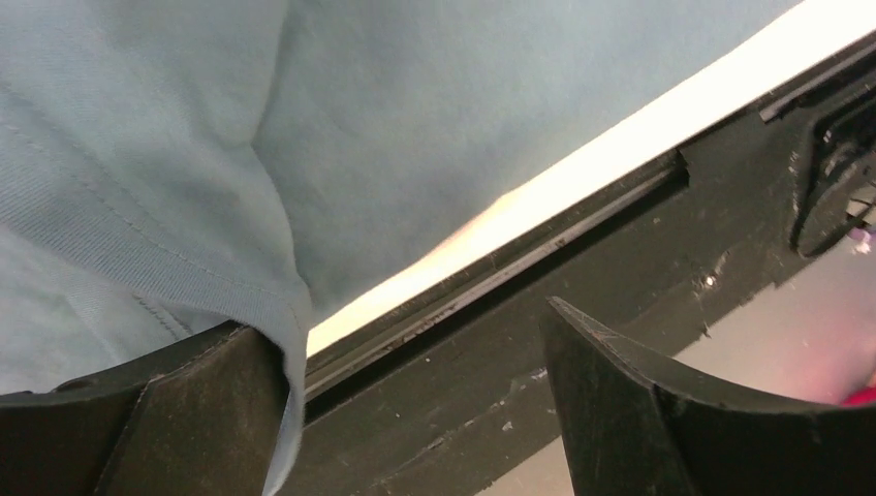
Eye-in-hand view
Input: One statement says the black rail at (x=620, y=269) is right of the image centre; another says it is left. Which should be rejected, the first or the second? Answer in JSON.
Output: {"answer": "the second"}
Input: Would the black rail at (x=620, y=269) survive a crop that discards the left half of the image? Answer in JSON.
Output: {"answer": "yes"}
